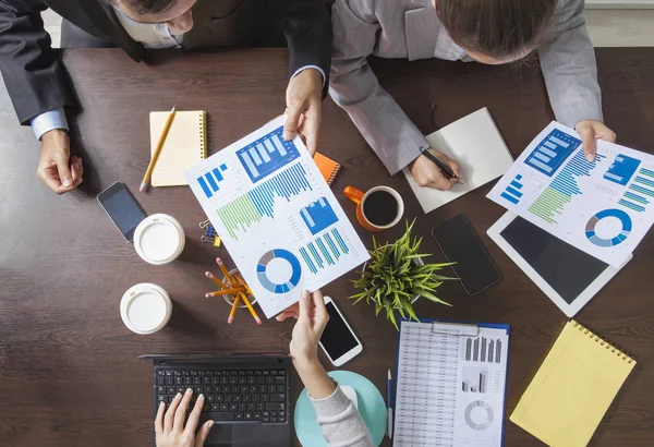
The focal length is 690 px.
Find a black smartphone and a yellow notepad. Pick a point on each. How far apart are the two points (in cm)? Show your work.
Black smartphone: at (467, 254), depth ≈ 131.3 cm
Yellow notepad: at (178, 145), depth ≈ 132.6 cm
Difference across the image ≈ 58.8 cm
Depth difference = 132.6 - 131.3 = 1.3 cm
Straight-line distance = √(difference across the image² + depth difference²) = √(58.8² + 1.3²) = 58.8 cm
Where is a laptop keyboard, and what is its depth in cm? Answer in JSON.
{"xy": [230, 393], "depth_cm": 128.8}
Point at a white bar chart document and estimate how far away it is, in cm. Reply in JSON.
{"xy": [276, 217], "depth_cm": 123.8}
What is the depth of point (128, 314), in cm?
124.8
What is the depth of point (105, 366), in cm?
128.9
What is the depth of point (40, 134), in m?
1.307
